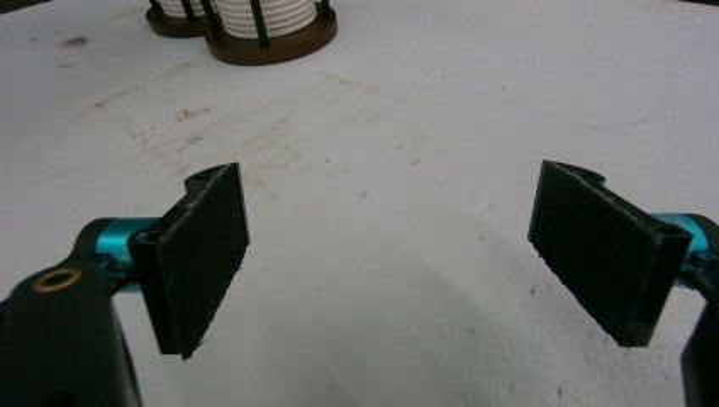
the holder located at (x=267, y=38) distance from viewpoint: 10.4 inches
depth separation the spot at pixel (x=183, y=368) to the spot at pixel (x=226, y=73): 5.8 inches
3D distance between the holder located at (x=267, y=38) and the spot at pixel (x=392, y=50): 3.6 inches
